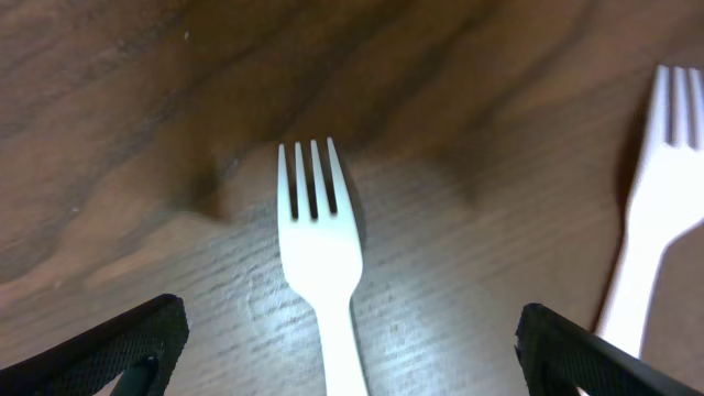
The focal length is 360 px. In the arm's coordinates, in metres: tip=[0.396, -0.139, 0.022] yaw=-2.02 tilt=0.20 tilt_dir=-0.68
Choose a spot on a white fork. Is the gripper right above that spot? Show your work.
White fork: at (319, 241)
Spot straight below the gripper: (345, 285)
Gap right in the image ≈ -0.008 m
Gap up in the image ≈ 0.015 m
Image right, in the arm's axes = (cos(yaw), sin(yaw)) = (cos(-2.02), sin(-2.02)) = (-0.434, -0.901)
Image up, in the arm's axes = (-sin(yaw), cos(yaw)) = (0.901, -0.434)
Move = gap right × image right + gap up × image up = -0.008 × (-0.434, -0.901) + 0.015 × (0.901, -0.434) = (0.017, 0.001) m
Goal = tip + move = (0.396, -0.139) + (0.017, 0.001) = (0.413, -0.138) m
Distance to move = √(0.017² + 0.001²) = 0.017 m
Lined up (within 0.02 m)? 0.017 < 0.02, so yes
